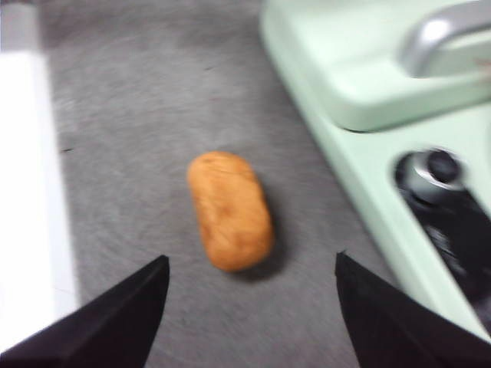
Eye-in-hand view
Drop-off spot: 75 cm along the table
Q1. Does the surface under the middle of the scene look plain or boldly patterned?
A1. It looks mostly plain, with some faint mottling.

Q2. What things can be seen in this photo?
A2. There is an orange-brown oblong object, a pale green item with a silver knob and a black part, a white edge on the left, and two dark gripper fingers, all over a grey surface.

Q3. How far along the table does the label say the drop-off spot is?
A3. 75 cm

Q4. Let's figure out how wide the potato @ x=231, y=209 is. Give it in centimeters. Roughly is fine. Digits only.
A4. 5

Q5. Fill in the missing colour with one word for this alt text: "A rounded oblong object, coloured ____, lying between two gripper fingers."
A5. Orange

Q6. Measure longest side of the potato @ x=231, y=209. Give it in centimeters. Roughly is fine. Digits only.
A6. 9

